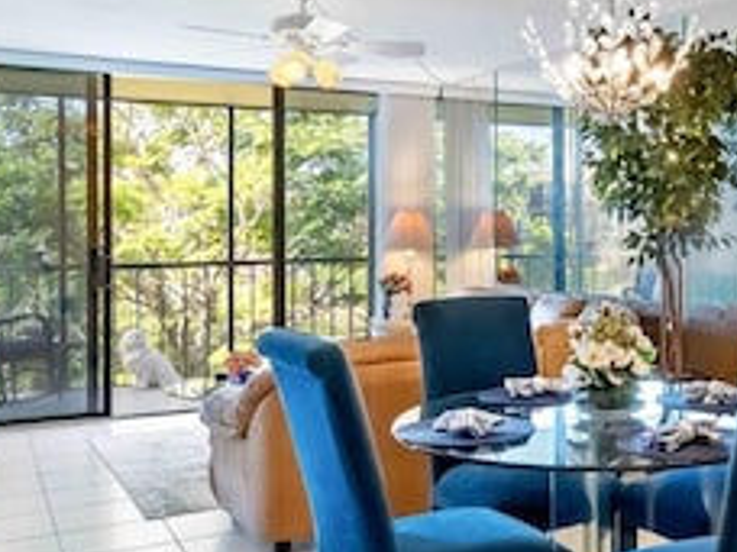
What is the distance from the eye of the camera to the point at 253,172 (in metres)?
8.11

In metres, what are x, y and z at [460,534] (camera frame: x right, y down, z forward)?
(0.26, 0.71, 2.81)

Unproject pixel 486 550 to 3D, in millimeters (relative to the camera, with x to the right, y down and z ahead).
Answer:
(316, 717, 2670)

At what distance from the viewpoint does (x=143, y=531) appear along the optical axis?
4899 mm

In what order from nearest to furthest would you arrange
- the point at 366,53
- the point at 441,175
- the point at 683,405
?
the point at 683,405
the point at 366,53
the point at 441,175

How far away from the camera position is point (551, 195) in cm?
779

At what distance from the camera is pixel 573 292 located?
7.15 m

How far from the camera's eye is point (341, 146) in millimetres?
8344

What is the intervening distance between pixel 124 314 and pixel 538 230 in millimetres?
3025

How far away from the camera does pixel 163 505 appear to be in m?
5.28

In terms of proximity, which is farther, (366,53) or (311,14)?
(366,53)

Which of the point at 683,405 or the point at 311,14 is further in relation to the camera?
the point at 311,14

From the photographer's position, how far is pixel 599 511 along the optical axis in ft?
10.3

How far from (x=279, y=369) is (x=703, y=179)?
3.05 m

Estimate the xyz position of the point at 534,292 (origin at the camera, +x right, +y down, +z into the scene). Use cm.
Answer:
(127, 12, 762)

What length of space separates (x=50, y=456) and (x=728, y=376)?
395 centimetres

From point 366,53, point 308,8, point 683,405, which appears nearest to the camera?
point 683,405

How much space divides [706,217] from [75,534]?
3.30m

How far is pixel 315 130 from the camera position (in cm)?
824

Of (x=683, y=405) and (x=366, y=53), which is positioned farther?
(x=366, y=53)

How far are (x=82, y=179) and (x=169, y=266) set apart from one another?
83cm

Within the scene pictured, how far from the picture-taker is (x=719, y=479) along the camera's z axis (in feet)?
10.1

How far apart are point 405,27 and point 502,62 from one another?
4.32 ft
